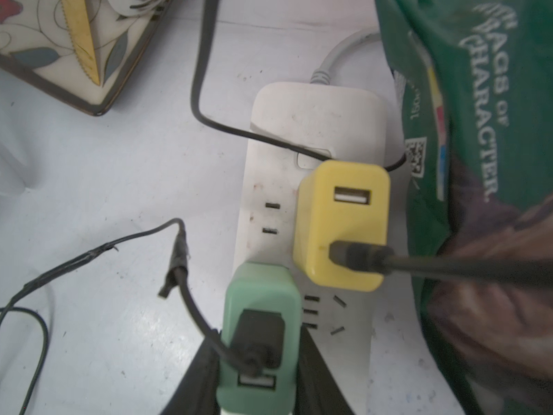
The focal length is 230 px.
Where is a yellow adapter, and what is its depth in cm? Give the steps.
Position in the image: (339, 223)
Endpoints: (336, 287), (346, 162)
Span in the image = sqrt((346 - 336)**2 + (287 - 162)**2) = 125 px
Real span ~ 4.1 cm
Depth = focal length * real span / span in the image = 230 * 4.1 / 125 = 7.5 cm
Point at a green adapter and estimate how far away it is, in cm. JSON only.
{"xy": [261, 291], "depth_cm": 7.8}
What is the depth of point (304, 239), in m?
0.095
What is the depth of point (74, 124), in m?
0.164
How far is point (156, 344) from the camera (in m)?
0.148
